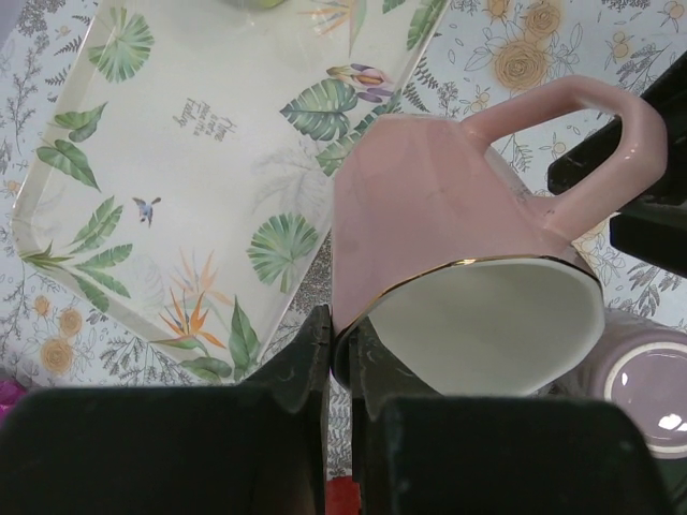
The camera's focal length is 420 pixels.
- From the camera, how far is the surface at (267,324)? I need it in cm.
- 39.3 centimeters
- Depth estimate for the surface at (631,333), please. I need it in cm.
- 27.0 centimeters
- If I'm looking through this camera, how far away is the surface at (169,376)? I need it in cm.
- 41.8 centimeters
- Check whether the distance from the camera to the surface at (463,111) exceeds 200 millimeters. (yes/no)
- Yes
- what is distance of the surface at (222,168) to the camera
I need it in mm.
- 394 millimeters
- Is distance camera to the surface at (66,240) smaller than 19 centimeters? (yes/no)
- No
